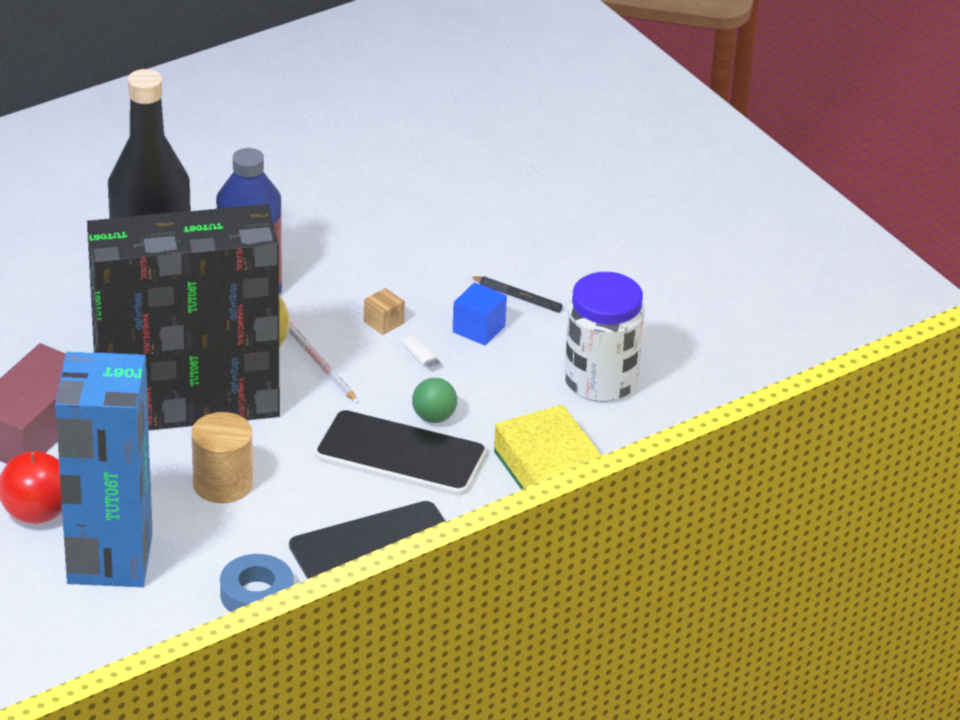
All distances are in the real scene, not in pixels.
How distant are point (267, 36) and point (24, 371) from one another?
67.8cm

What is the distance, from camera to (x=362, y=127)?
3360mm

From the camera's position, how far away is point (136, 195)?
2925 millimetres

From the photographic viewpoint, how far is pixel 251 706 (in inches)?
88.04

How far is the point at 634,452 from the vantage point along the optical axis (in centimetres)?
234.4

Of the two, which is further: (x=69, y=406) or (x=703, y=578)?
(x=69, y=406)

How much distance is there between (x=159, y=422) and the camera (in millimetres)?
2963

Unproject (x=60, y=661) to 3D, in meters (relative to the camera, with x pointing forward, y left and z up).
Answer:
(2.730, 0.358, -0.257)

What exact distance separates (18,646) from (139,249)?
14.63 inches

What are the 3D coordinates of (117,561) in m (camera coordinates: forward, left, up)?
(2.784, 0.316, -0.175)

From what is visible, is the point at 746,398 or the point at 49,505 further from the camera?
the point at 49,505

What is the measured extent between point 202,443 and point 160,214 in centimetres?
21.2

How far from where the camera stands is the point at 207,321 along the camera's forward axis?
2900 mm

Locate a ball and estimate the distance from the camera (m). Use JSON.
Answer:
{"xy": [434, 400], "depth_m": 2.962}

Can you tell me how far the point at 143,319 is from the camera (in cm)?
288.4

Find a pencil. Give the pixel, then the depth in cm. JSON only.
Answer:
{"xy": [518, 293], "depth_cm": 313.6}

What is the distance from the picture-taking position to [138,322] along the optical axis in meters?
2.885

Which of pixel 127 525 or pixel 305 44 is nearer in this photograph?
pixel 127 525

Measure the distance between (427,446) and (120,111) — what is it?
0.631m
